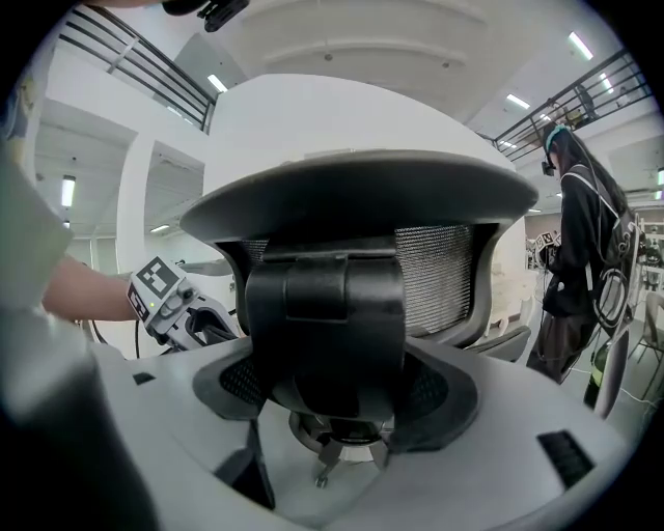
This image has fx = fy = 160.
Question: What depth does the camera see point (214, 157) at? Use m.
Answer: Roughly 1.473 m.

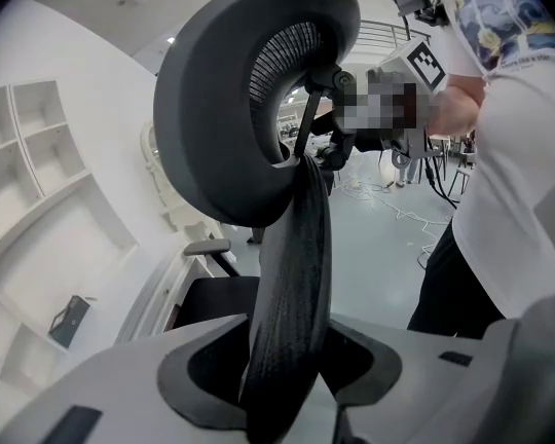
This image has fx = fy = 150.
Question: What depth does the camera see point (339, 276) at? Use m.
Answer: Roughly 1.131 m.

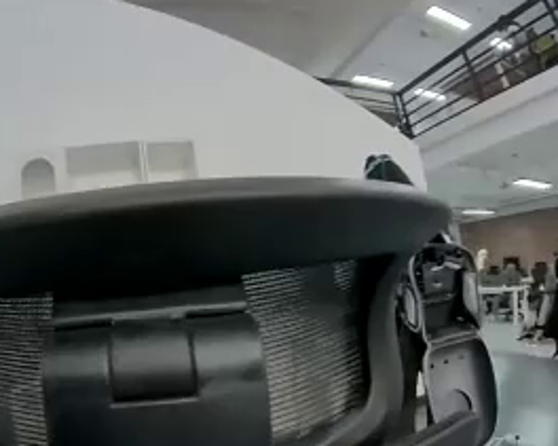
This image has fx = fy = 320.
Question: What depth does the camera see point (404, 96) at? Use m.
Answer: Roughly 5.652 m.

